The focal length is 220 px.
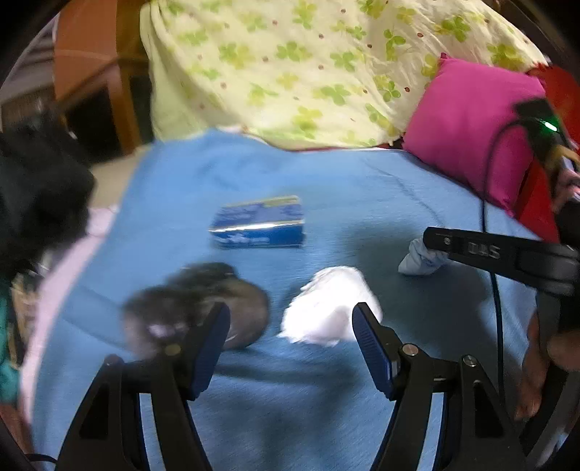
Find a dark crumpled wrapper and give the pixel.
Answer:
(203, 308)

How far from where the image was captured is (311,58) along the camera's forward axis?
1.888 feet

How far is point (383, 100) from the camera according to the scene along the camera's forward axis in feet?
2.036

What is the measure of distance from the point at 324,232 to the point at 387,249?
0.241ft

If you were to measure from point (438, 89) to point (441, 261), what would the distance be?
510mm

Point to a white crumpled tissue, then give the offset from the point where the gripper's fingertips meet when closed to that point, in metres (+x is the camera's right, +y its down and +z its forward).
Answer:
[330,308], offset (0.027, 0.004, 0.008)

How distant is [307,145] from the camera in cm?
56.0

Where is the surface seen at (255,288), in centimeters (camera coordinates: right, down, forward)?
(-2.4, 2.8, 15.6)

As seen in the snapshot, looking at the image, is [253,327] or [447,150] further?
[447,150]

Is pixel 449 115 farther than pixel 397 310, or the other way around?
pixel 449 115

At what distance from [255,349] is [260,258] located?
98 millimetres

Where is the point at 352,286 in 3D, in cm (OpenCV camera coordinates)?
(4.3, 2.6, 14.7)

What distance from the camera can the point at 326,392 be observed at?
12.6cm

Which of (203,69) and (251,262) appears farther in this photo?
(203,69)

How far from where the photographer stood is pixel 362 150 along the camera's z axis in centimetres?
51.7

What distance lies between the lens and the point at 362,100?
24.21 inches

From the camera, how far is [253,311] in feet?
0.471

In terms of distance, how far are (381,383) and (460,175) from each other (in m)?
0.476

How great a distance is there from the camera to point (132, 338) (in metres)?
0.121
